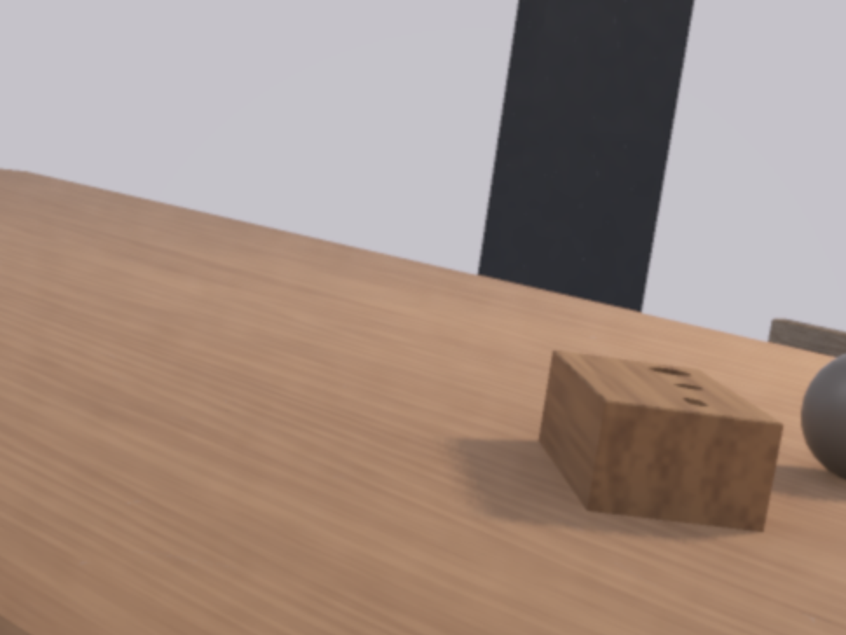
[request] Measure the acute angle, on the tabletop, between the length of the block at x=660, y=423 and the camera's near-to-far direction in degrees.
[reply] ~5°
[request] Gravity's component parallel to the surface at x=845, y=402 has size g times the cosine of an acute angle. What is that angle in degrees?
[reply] ~15°
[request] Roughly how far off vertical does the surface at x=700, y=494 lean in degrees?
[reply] ~0°
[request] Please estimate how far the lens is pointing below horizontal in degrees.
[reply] ~7°
